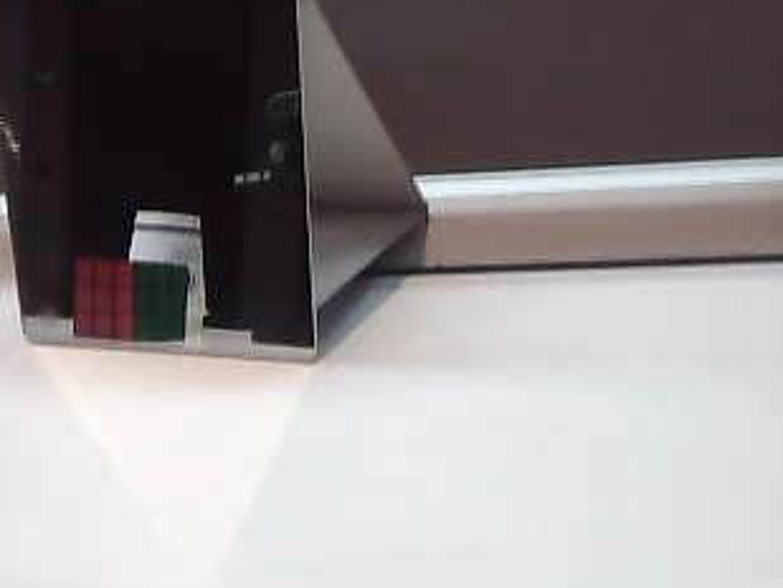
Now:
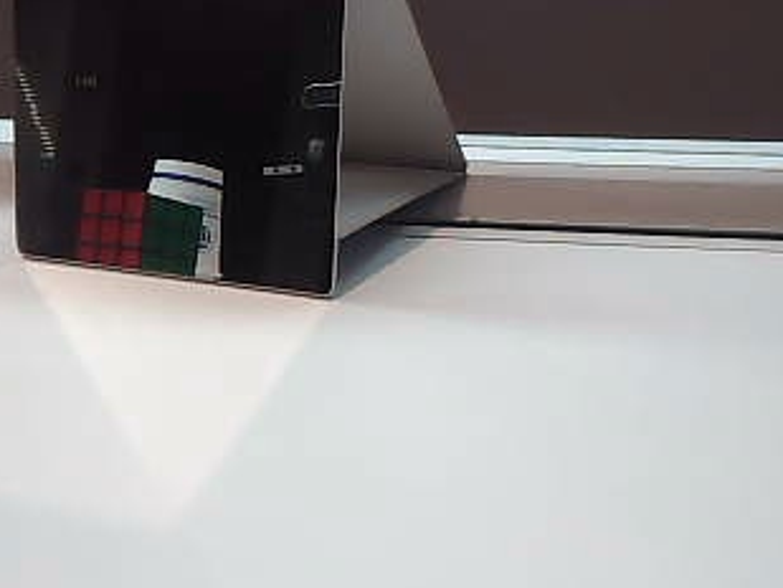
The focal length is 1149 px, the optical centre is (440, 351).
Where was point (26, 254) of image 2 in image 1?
[31, 339]
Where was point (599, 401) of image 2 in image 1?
[562, 448]
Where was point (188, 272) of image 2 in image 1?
[183, 345]
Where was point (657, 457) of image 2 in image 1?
[614, 500]
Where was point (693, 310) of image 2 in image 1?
[642, 345]
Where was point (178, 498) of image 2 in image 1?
[200, 577]
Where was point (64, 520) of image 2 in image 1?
out of view
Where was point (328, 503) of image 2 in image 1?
[331, 570]
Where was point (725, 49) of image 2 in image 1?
[658, 81]
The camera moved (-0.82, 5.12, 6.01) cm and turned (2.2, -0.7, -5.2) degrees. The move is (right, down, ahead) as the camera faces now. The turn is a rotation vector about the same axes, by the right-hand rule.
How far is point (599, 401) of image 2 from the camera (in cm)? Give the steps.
Same point in image 1: (562, 448)
Lens distortion: small
With the camera's turn undone = (562, 448) rotated by (-2.2, 0.7, 5.2) degrees = (565, 504)
Shift in y = 504 - 401 = 103 px
Pixels from centre = 504 - 351 = 153 px
Depth = (focal length * move down - pixels from centre * move ahead) / shift = (1149 * 5.12 - 153 * 6.01) / 103 = (5882.88 - 919.53) / 103 = 4963.35 / 103 = 48.2 cm
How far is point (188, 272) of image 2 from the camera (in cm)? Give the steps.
Same point in image 1: (183, 345)
Lens distortion: small
With the camera's turn undone = (183, 345) rotated by (-2.2, 0.7, 5.2) degrees = (197, 366)
Shift in y = 366 - 272 = 94 px
Pixels from centre = 366 - 351 = 15 px
Depth = (focal length * move down - pixels from centre * move ahead) / shift = (1149 * 5.12 - 15 * 6.01) / 94 = (5882.88 - 90.15) / 94 = 5792.73 / 94 = 61.6 cm
